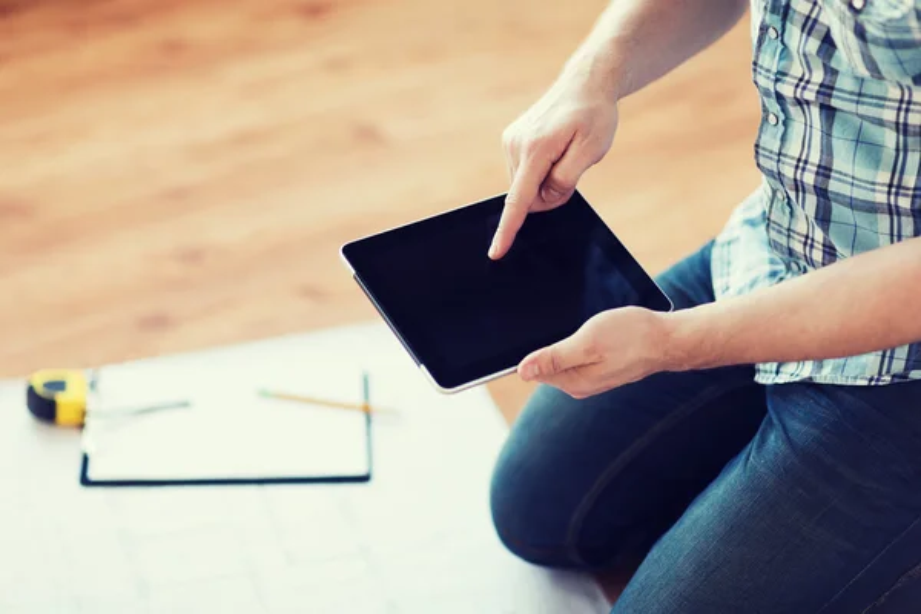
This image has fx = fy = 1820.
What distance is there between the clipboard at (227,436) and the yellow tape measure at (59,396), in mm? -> 185
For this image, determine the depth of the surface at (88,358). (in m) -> 2.069
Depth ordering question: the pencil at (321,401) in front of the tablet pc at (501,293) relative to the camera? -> No.
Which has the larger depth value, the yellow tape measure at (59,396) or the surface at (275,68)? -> surface at (275,68)
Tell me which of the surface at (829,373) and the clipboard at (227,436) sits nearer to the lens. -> surface at (829,373)
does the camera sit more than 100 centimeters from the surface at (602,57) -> Yes.
